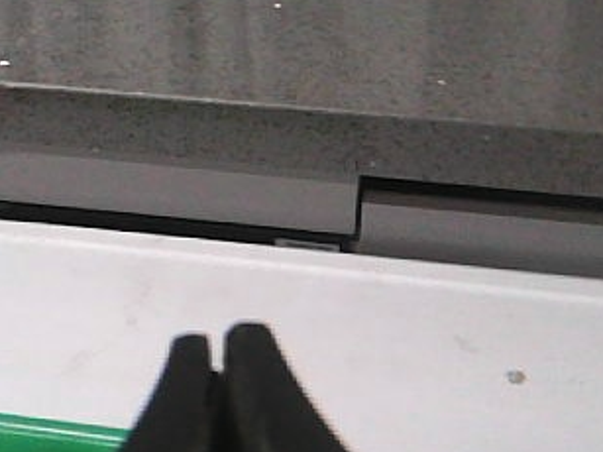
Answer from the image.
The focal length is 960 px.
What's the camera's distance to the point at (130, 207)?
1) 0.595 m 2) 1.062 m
1
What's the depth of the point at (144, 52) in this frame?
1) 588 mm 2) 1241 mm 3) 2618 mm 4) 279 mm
1
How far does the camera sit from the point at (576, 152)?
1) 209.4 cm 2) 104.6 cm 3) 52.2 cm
3
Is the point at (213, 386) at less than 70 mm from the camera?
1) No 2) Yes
1
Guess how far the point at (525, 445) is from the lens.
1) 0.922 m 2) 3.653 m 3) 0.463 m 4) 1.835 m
3
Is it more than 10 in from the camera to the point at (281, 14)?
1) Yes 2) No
1
